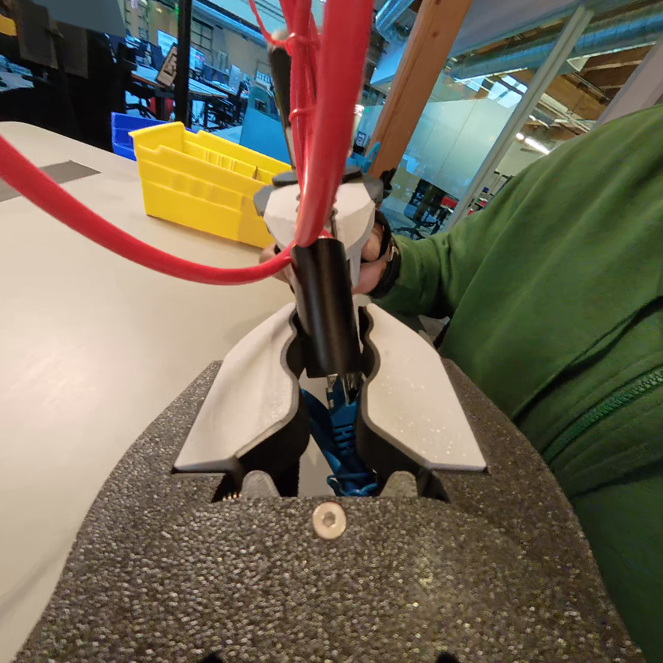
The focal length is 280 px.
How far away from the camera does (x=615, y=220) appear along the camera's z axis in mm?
243

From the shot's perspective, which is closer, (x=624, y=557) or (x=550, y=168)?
(x=624, y=557)

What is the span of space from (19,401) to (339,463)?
0.692 feet

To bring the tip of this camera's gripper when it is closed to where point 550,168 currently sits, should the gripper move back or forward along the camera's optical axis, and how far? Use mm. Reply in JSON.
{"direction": "forward", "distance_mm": 160}

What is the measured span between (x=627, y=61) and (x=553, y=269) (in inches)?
195.07

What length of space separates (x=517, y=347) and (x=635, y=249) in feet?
0.38

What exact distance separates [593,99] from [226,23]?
5729 millimetres

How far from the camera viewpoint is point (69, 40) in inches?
50.50

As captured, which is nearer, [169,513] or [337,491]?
[169,513]

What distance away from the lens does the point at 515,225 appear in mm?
316

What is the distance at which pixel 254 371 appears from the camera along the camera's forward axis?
8.8cm

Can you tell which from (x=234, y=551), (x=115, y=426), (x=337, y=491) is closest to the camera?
(x=234, y=551)

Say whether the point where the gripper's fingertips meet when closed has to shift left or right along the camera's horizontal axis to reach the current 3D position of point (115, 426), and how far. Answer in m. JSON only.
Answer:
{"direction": "left", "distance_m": 0.143}

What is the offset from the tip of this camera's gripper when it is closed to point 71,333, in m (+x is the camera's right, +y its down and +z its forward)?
(-0.209, 0.011, 0.081)

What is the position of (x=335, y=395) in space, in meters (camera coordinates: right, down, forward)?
(0.002, 0.026, 0.113)

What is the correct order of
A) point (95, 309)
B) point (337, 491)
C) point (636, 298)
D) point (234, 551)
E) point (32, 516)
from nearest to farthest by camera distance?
point (234, 551)
point (337, 491)
point (32, 516)
point (636, 298)
point (95, 309)

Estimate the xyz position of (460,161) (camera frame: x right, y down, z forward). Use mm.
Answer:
(1542, -2029, 3326)

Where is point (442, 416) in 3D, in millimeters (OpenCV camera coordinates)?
(30, 23, 74)

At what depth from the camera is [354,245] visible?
0.14 m

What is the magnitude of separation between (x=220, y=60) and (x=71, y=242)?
6719 mm

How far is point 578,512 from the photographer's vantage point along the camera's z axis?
0.21 metres

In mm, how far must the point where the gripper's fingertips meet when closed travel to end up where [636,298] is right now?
243

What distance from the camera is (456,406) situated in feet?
0.25

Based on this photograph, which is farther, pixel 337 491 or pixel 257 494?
pixel 337 491

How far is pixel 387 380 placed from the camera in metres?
0.09

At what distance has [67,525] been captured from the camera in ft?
0.47

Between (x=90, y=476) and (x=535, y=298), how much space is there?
15.11 inches
